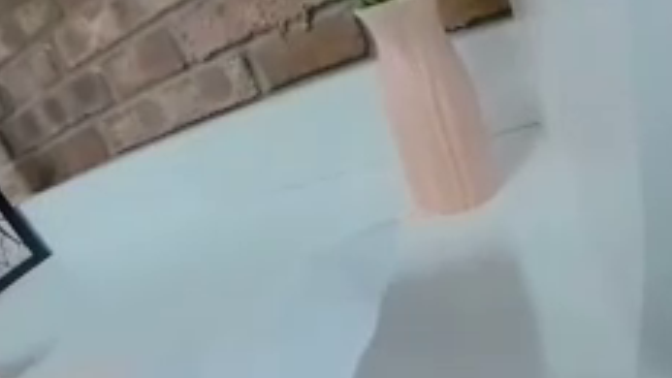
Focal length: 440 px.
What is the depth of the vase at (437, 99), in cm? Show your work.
Actual size ≈ 5.1 cm
Edge pixels: (385, 115), (474, 88)
Size in pixels = sqrt((474 - 385)^2 + (115 - 88)^2) = 93 px
Depth = focal length * actual size / size in pixels = 440 * 5.1 / 93 = 24.1 cm
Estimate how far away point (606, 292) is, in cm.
16.7
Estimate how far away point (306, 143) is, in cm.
36.3
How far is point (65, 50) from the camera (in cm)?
45.3
